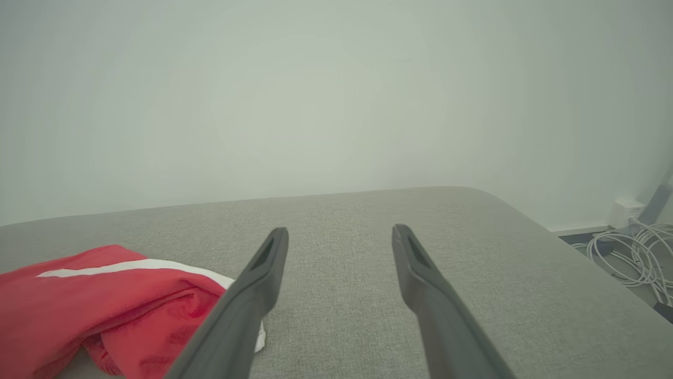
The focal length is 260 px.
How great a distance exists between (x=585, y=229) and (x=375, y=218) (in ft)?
3.125

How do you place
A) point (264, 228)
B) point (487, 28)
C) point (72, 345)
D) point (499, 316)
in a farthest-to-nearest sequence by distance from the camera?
point (487, 28)
point (264, 228)
point (499, 316)
point (72, 345)

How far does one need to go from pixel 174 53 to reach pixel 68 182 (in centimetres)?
43.5

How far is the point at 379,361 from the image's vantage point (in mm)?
211

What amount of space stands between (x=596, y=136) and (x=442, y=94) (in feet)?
1.681

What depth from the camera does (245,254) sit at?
32.7 centimetres

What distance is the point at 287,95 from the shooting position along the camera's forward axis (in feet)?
1.954

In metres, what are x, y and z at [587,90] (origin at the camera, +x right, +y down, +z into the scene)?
(0.674, -0.319, 0.657)

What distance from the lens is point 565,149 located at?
72.7 centimetres

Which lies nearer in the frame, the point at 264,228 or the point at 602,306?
the point at 602,306

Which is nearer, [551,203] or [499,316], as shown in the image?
[499,316]

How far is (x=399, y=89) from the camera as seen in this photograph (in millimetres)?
614

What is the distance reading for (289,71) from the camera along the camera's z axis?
1.895 feet

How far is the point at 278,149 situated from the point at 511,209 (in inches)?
20.24

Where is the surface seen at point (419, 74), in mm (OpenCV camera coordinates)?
(198, -321, 605)

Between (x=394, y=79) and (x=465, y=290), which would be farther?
(x=394, y=79)

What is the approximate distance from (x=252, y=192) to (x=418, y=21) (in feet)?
1.850

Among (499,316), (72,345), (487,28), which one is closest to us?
(72,345)

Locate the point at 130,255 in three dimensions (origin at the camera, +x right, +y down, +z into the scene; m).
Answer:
(-0.215, 0.048, 0.265)

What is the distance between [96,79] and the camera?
1.771ft

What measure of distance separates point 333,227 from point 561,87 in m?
0.738

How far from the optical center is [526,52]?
23.83 inches

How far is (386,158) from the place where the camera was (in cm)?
68.1
